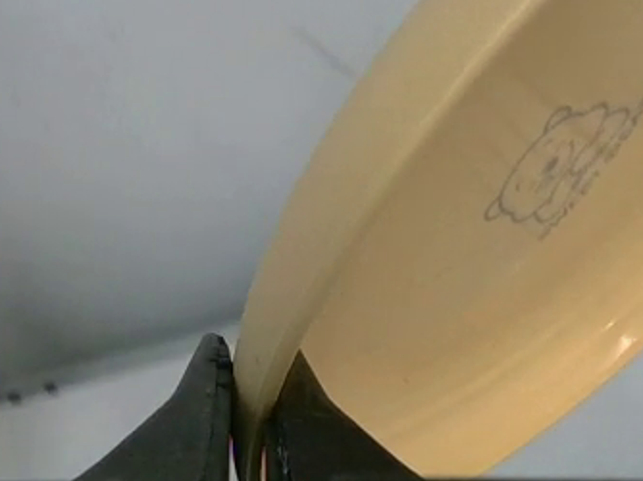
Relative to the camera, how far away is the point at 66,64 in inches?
19.65

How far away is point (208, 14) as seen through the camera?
19.97 inches

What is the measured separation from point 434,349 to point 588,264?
0.169 ft

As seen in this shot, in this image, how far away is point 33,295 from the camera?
0.632 m

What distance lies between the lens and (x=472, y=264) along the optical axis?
0.179 metres

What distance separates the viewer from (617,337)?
9.03 inches

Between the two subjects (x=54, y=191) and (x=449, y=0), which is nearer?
(x=449, y=0)

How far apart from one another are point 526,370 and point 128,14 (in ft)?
1.232

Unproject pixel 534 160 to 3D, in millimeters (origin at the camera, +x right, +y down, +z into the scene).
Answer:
(44, -17, 162)

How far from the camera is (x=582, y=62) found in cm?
14.6

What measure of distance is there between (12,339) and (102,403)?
0.157m

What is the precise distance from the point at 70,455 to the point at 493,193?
45.2cm

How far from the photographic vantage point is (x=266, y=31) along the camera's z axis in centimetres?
53.0

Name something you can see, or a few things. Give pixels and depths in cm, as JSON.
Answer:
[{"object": "yellow plate", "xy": [557, 212], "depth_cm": 18.5}]

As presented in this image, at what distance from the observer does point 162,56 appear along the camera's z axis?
20.38 inches

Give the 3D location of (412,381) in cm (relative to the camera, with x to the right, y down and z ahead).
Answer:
(2.3, 3.6, 19.5)

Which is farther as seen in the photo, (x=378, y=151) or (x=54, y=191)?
(x=54, y=191)

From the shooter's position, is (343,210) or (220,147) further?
(220,147)
